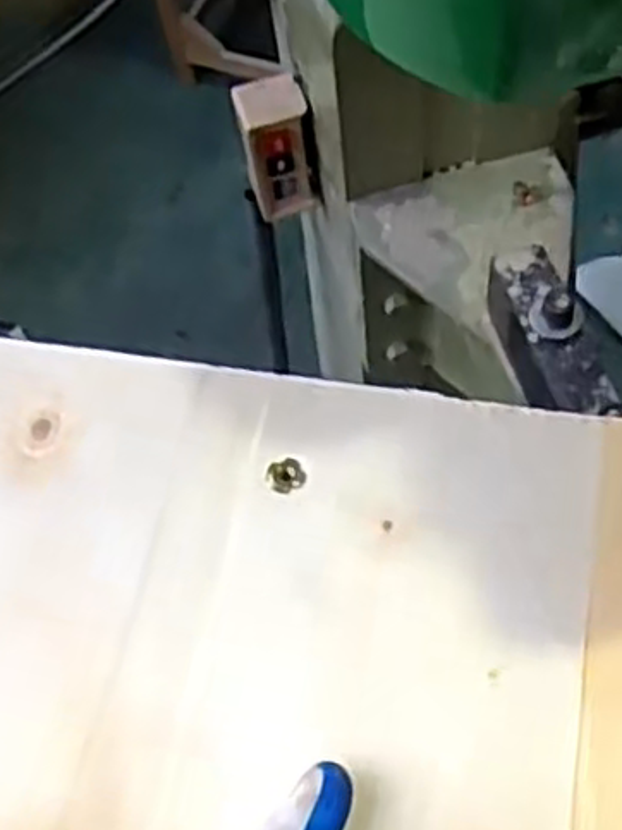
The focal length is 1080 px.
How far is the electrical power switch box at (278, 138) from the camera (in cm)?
82.9
